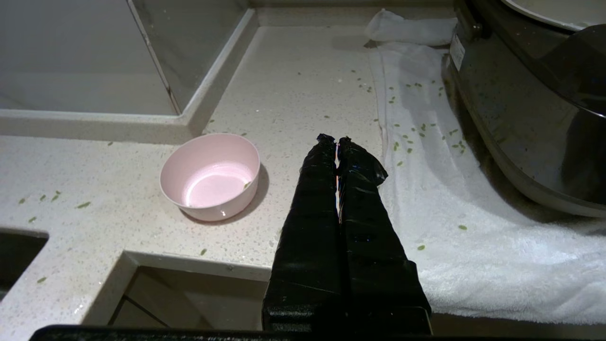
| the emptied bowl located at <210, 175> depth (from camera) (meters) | 0.423 |
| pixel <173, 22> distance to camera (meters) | 0.417 |
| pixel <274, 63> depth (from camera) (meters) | 0.620 |
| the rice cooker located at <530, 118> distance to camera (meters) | 0.293 |
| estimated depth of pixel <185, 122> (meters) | 0.439 |
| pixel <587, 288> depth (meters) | 0.305 |
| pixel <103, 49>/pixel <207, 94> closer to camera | pixel <103, 49> |
